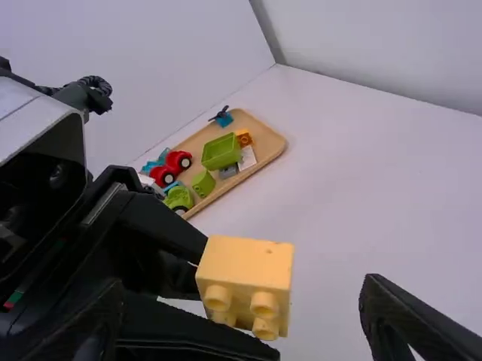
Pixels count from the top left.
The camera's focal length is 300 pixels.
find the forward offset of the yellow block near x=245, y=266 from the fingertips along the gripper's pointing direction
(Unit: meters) 0.010 m
